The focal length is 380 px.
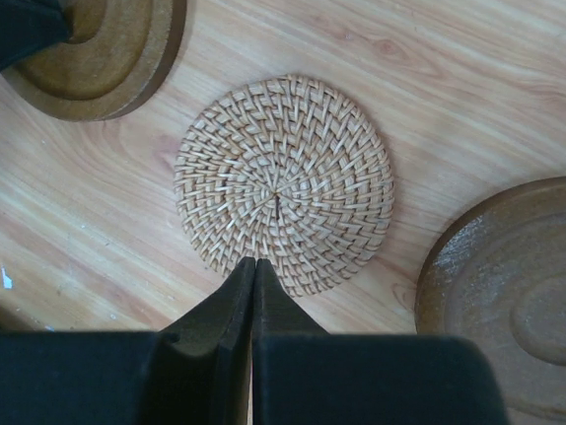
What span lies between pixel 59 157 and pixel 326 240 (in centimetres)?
14.9

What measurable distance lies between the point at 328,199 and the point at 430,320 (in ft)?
0.219

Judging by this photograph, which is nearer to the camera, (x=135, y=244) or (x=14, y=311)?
(x=135, y=244)

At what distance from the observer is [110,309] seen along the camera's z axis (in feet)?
0.726

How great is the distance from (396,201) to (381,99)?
42 mm

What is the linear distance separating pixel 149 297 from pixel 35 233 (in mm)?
80

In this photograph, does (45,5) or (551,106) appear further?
(45,5)

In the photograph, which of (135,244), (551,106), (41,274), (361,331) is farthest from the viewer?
(41,274)

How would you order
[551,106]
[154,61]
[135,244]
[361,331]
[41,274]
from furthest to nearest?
[41,274], [135,244], [361,331], [154,61], [551,106]

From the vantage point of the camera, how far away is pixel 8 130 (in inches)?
8.10

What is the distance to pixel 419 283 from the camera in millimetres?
166

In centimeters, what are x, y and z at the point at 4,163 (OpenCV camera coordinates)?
(-15.9, -2.8, 21.3)

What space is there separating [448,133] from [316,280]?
8.2 centimetres

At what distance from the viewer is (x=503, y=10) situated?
134 mm

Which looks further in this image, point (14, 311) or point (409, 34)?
point (14, 311)

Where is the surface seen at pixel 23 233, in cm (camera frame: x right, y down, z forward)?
(-15.6, 1.2, 22.4)

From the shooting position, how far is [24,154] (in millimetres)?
207

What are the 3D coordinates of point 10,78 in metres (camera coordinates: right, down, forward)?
(-0.135, -0.066, 0.185)

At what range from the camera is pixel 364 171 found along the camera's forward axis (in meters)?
0.156

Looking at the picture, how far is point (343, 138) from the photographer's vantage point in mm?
154

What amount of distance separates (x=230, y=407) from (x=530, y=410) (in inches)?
6.48

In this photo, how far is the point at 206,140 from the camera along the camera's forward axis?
17.0 centimetres

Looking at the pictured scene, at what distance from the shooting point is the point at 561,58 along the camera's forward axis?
134 millimetres
